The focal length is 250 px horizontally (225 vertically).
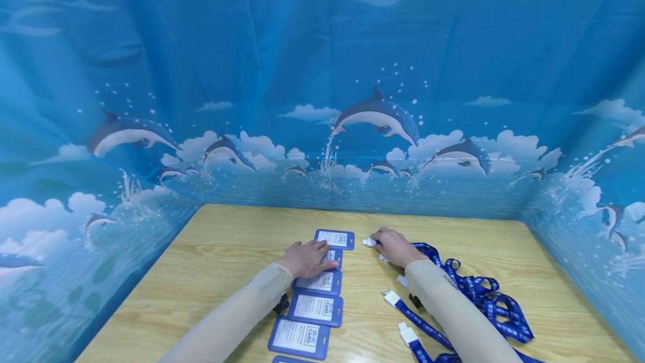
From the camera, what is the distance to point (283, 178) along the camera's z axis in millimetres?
693

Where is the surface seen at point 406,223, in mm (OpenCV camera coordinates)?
(249, 139, 733)

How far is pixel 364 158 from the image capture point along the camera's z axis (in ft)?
2.00

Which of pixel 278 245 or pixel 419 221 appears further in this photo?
pixel 419 221

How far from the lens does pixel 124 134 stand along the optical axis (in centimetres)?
53.3

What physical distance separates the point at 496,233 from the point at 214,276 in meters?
0.77

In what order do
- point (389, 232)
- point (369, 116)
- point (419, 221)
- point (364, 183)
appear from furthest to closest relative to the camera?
point (419, 221), point (364, 183), point (389, 232), point (369, 116)

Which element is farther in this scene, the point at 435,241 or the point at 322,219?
the point at 322,219

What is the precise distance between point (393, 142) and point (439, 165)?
5.39 inches

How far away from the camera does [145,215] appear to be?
624 mm

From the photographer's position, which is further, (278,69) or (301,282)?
(301,282)

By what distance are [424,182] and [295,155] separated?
34.6 centimetres

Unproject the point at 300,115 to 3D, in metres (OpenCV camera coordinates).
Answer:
(-0.049, -0.161, 0.544)

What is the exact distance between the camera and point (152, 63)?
1.607ft

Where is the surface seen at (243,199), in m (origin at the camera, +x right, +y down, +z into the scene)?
(-0.250, 0.064, 0.782)

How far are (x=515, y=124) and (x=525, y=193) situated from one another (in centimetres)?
27.3

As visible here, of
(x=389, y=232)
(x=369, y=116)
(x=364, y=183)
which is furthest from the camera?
(x=364, y=183)

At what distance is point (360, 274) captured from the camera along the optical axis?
1.941ft

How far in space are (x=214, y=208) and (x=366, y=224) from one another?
19.18 inches

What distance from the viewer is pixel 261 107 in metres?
0.54

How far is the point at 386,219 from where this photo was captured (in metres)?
0.75

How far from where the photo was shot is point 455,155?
58.4cm

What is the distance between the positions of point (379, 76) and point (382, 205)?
1.337 feet
